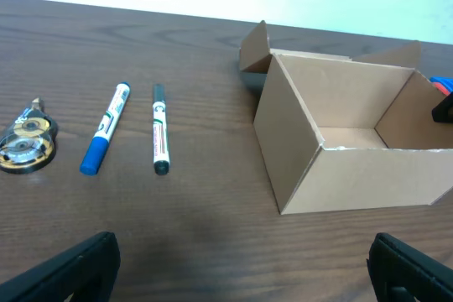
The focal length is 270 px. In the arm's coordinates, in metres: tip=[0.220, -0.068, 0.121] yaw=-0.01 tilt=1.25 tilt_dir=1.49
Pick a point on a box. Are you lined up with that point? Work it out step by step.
Box: pixel (360, 153)
Where the gripper would land, going straight down: below the picture
Gap right in the picture ≈ 0.108 m
Gap up in the picture ≈ 0.111 m
Picture right, in the arm's axes = (cos(yaw), sin(yaw)) = (cos(-0.01), sin(-0.01)) = (1.000, -0.010)
Picture up, in the arm's axes = (-sin(yaw), cos(yaw)) = (0.010, 1.000)
Move = gap right · picture right + gap up · picture up = 0.108 · (1.000, -0.010) + 0.111 · (0.010, 1.000) = (0.109, 0.110) m
Target = tip + move = (0.220, -0.068) + (0.109, 0.110) = (0.329, 0.042) m
Length of the move = √(0.109² + 0.110²) = 0.155 m
Lined up (within 0.02 m)? 0.155 ≥ 0.02, so no
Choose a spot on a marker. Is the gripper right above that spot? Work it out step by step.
Marker: pixel (97, 150)
Where the gripper would land, going straight down: below the picture
Gap right in the picture ≈ -0.116 m
Gap up in the picture ≈ 0.143 m
Picture right, in the arm's axes = (cos(yaw), sin(yaw)) = (cos(-0.01), sin(-0.01)) = (1.000, -0.010)
Picture up, in the arm's axes = (-sin(yaw), cos(yaw)) = (0.010, 1.000)
Move = gap right · picture right + gap up · picture up = -0.116 · (1.000, -0.010) + 0.143 · (0.010, 1.000) = (-0.115, 0.144) m
Target = tip + move = (0.220, -0.068) + (-0.115, 0.144) = (0.105, 0.076) m
Length of the move = √((-0.115)² + 0.144²) = 0.184 m
Lined up (within 0.02 m)? 0.184 ≥ 0.02, so no
